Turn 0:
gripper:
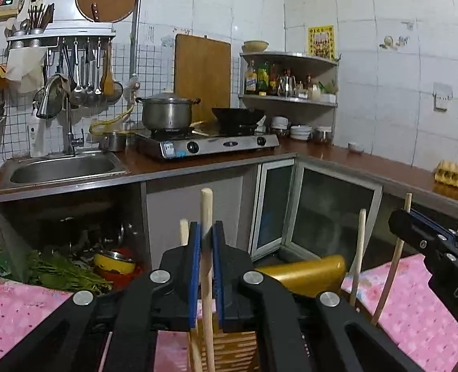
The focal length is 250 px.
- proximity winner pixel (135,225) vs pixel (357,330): Pixel (357,330)
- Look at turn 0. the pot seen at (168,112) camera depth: 1059 mm
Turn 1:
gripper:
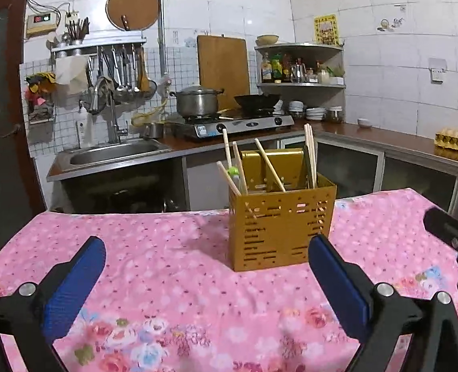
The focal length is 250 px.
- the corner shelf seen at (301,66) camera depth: 1694 mm
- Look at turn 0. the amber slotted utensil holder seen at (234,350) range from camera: 182 mm
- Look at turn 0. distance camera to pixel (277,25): 1777 mm
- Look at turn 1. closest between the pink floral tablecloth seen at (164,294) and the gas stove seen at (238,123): The pink floral tablecloth
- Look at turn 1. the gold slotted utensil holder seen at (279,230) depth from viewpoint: 345 mm
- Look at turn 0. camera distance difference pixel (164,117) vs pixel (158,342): 816 mm
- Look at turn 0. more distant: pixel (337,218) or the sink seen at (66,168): Pixel (337,218)
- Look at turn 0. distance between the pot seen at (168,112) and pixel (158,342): 986 mm
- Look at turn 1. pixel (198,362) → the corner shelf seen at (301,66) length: 1940 mm
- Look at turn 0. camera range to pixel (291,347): 51 mm
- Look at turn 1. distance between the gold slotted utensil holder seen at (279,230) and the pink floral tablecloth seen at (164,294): 185 mm
